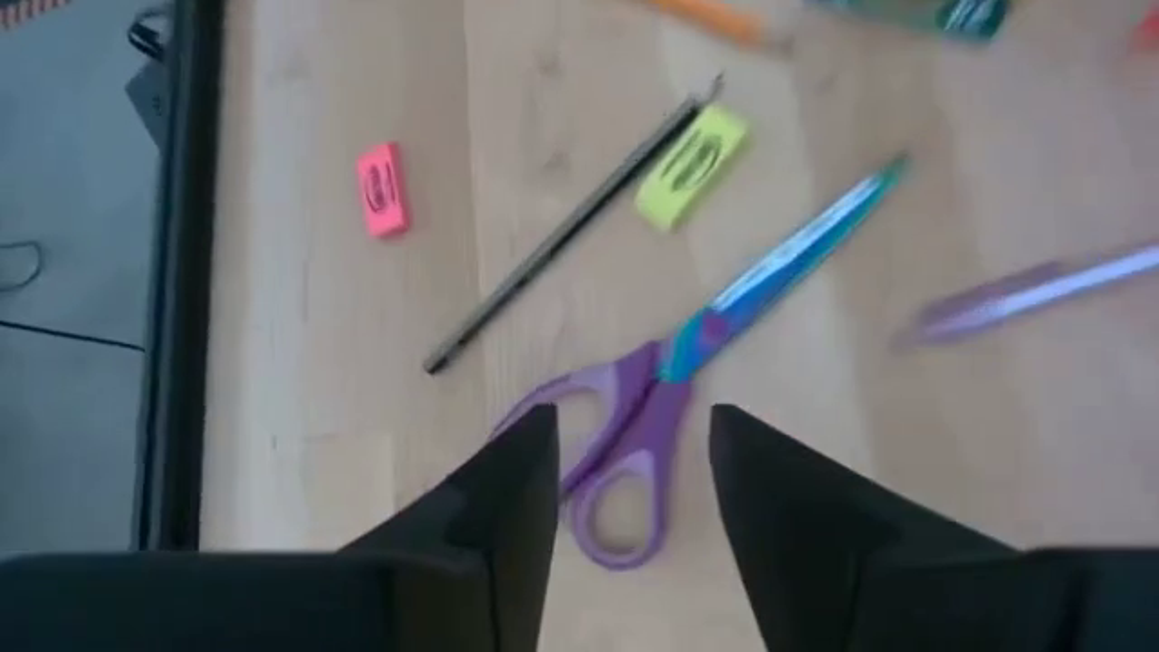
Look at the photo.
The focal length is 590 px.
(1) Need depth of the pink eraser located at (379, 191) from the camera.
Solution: 27.5 cm.
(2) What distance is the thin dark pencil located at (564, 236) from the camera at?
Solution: It's roughly 24.3 cm from the lens.
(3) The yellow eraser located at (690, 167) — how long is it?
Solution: It comes to about 5.2 cm.
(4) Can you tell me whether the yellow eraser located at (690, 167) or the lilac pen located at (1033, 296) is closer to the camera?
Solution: That would be the lilac pen.
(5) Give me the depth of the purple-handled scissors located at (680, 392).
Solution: It's 21.3 cm away.
